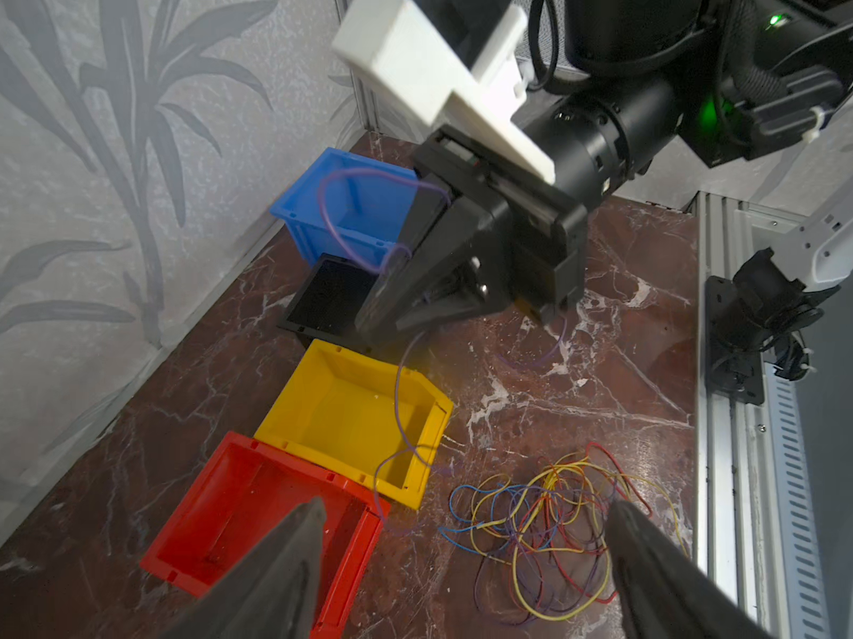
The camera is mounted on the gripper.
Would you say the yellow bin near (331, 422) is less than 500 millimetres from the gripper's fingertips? yes
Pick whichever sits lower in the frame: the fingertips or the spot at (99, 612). the spot at (99, 612)
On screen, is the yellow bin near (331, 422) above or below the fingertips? above
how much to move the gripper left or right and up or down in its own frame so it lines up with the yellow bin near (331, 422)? left: 168 millimetres, down: 232 millimetres
